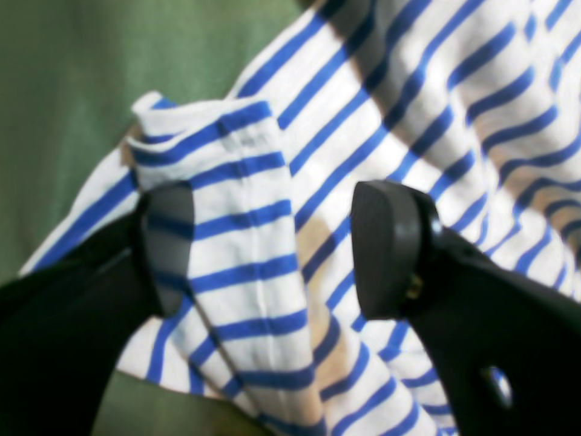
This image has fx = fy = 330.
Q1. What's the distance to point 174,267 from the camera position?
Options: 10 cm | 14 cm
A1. 10 cm

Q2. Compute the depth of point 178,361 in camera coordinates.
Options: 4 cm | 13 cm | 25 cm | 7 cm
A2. 13 cm

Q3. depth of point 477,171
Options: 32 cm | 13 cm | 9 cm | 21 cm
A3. 13 cm

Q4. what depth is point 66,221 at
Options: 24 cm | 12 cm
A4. 12 cm

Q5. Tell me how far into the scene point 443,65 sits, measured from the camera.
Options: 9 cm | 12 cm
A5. 12 cm

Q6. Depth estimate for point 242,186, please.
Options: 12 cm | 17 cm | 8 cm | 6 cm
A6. 12 cm

